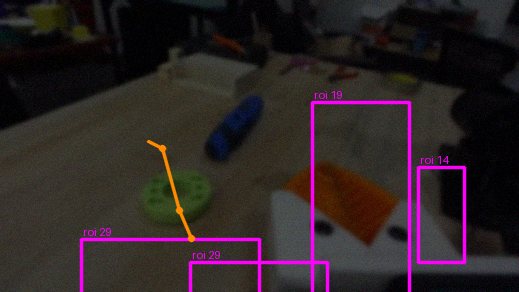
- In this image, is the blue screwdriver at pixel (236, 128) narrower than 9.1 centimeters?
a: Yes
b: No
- a
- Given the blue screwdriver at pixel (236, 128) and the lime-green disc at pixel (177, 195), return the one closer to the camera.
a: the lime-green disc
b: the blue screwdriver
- a
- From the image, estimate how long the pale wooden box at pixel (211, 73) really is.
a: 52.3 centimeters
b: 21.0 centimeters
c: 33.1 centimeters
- b
